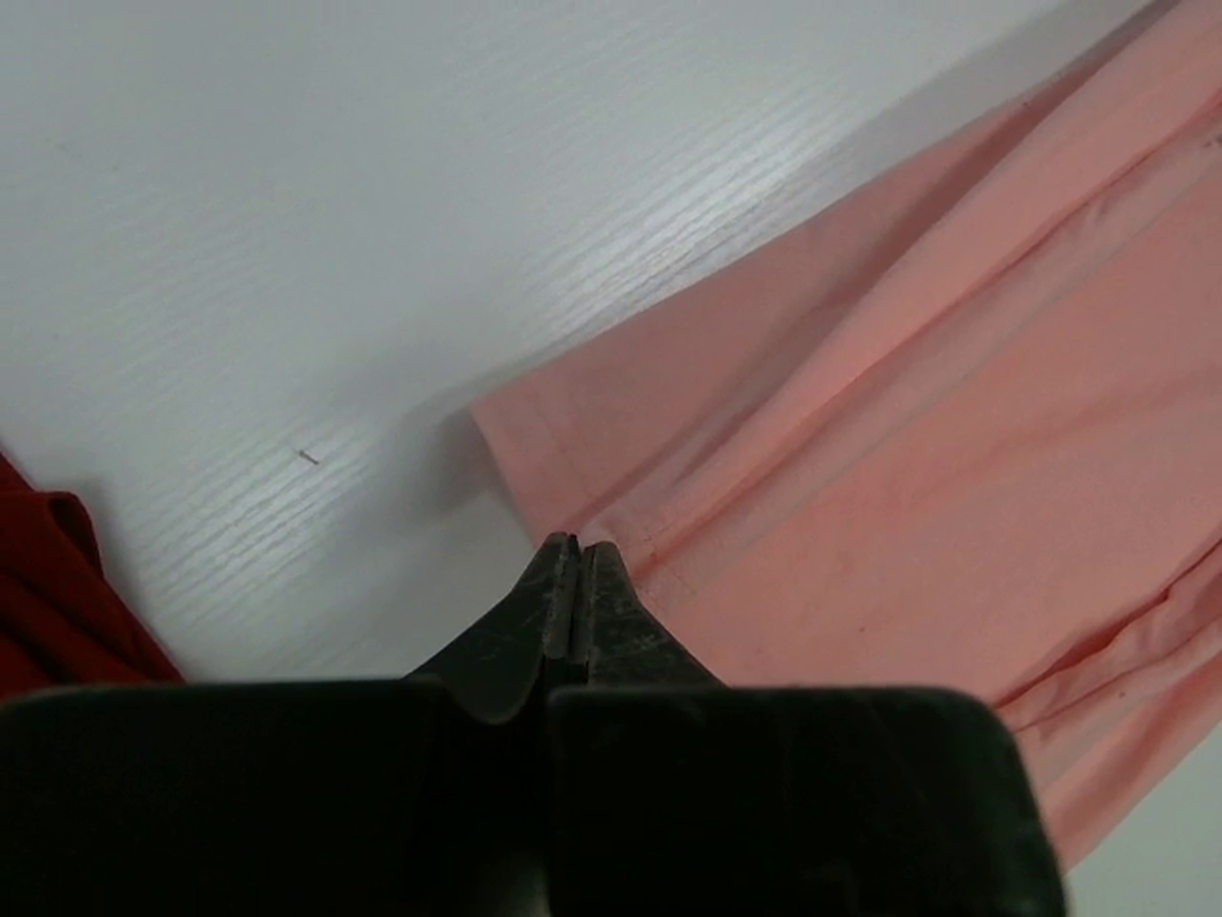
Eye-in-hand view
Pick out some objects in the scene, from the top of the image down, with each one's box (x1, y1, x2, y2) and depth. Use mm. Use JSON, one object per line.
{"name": "pink cloth", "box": [475, 0, 1222, 864], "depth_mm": 268}
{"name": "red cloth", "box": [0, 457, 181, 701], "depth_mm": 189}

